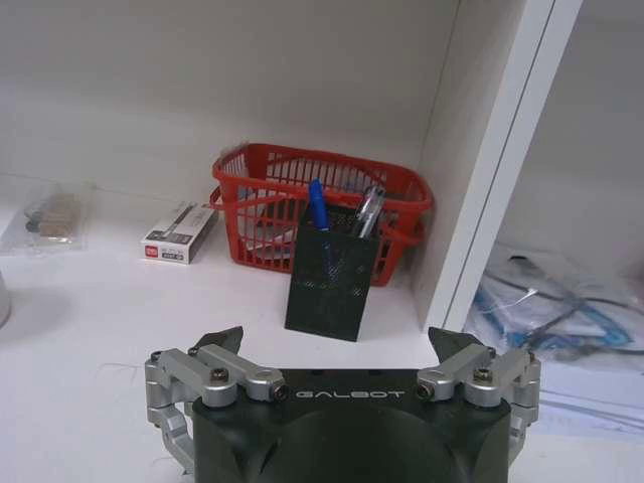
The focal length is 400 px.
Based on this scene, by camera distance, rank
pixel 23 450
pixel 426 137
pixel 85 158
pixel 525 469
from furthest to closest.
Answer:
1. pixel 85 158
2. pixel 426 137
3. pixel 525 469
4. pixel 23 450

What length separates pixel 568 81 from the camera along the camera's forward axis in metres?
0.501

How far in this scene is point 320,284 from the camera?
1.164 feet

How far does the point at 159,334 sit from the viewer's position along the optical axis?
35.1 cm

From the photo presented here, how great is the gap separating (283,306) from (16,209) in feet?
1.331

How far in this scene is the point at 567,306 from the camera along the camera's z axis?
422 millimetres

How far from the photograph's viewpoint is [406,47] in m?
0.503

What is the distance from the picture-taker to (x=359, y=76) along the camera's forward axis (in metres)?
0.523

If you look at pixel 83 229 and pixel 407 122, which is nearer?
pixel 83 229

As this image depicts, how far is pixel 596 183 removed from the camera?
21.80 inches

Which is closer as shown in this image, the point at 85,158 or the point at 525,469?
the point at 525,469

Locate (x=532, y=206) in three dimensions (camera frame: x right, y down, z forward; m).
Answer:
(0.320, -0.057, 0.578)

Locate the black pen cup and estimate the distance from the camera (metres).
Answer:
(332,281), 0.352 metres

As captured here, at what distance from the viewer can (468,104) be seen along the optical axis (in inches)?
14.77

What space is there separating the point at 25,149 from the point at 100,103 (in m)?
0.157

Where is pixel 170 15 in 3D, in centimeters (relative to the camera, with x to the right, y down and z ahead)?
(-19.2, -30.2, 51.3)

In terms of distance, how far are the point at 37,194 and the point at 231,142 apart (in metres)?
0.288

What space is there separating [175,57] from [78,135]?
0.658ft
